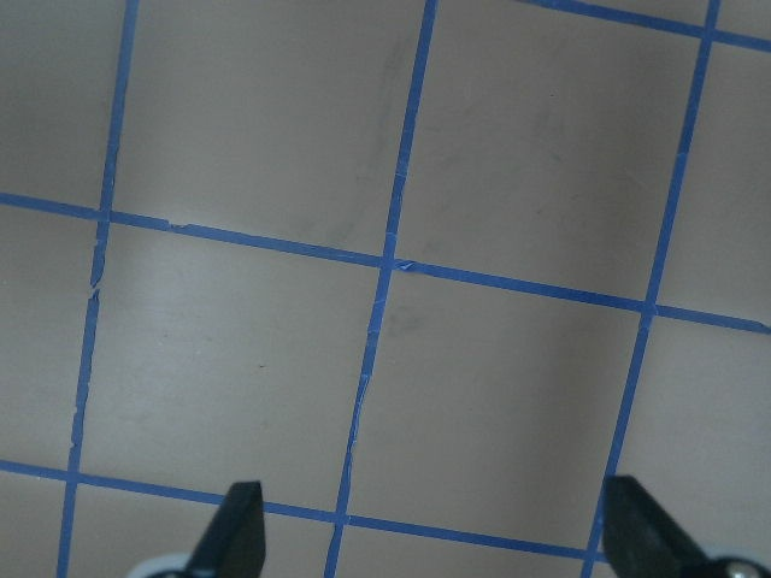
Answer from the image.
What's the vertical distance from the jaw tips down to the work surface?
0.332 meters
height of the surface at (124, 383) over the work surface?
0.000 meters
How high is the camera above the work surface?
0.486 meters
